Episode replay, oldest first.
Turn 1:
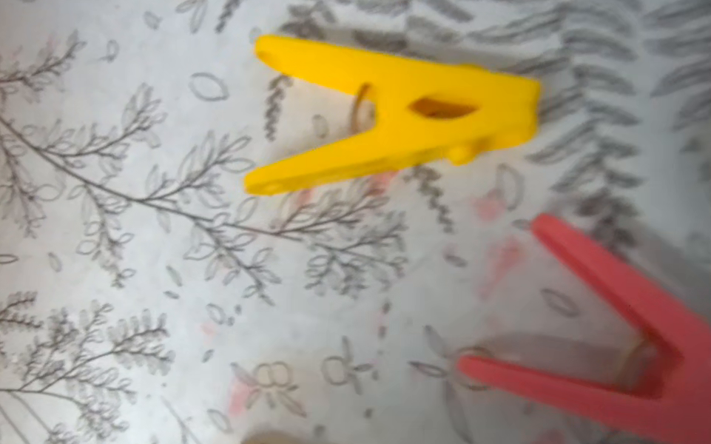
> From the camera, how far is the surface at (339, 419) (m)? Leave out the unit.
0.106
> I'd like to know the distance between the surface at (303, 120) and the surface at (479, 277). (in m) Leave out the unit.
0.048
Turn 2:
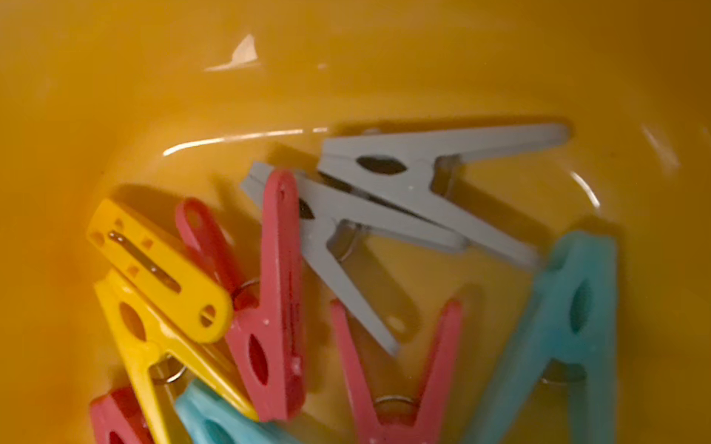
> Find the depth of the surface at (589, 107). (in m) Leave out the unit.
0.130
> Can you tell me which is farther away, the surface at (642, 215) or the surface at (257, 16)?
surface at (642, 215)
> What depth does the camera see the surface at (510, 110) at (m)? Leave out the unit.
0.134
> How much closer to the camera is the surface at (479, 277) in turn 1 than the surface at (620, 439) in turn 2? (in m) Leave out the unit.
0.022
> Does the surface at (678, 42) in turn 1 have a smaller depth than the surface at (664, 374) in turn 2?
Yes
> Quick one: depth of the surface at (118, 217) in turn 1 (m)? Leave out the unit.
0.119
